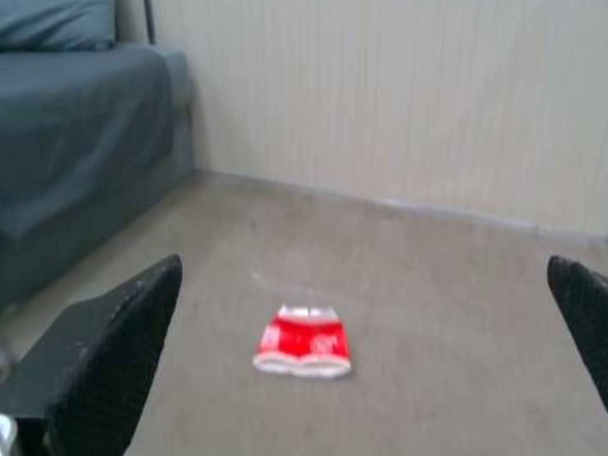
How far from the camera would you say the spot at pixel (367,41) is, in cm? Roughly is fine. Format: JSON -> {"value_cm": 113}
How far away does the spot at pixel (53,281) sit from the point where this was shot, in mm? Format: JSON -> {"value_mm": 939}
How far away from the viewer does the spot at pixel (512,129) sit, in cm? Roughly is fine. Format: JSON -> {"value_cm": 107}
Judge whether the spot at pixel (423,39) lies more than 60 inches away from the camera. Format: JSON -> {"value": false}
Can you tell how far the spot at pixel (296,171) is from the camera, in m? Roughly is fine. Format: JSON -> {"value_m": 1.34}
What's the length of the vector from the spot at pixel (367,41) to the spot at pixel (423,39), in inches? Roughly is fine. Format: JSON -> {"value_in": 6}
